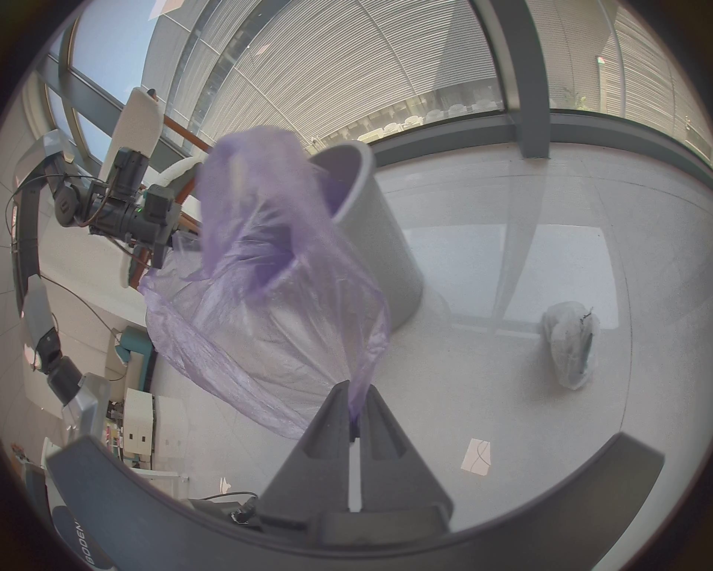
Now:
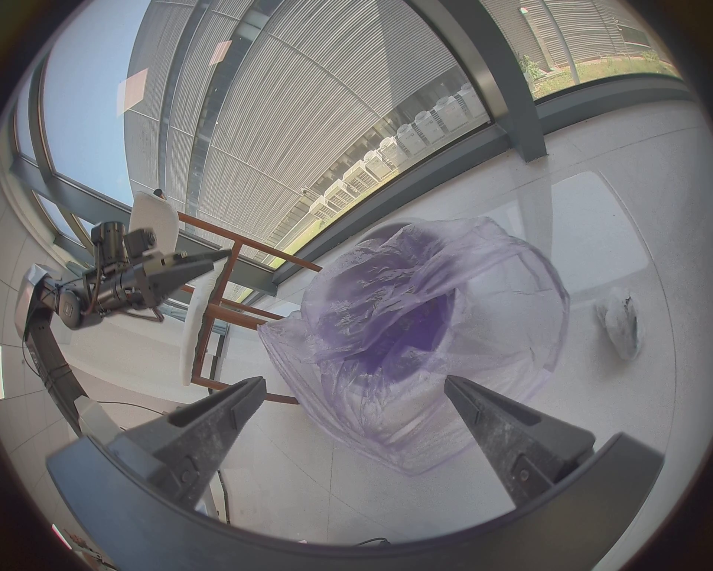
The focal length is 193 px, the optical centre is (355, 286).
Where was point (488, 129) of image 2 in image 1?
[498, 117]
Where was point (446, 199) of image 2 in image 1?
[428, 168]
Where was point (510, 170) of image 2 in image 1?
[505, 160]
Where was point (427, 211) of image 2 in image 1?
[408, 174]
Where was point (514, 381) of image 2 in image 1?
[427, 365]
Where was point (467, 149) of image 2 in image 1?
[466, 127]
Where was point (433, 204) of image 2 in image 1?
[414, 170]
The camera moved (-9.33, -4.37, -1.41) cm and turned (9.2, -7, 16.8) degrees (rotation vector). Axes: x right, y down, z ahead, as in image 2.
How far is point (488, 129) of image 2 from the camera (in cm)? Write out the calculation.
In image 1: (498, 117)
Lens distortion: too large to triangulate
Depth ≈ 35.8 cm
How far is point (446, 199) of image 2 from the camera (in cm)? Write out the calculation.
In image 1: (428, 168)
Lens distortion: too large to triangulate
Depth ≈ 47.1 cm
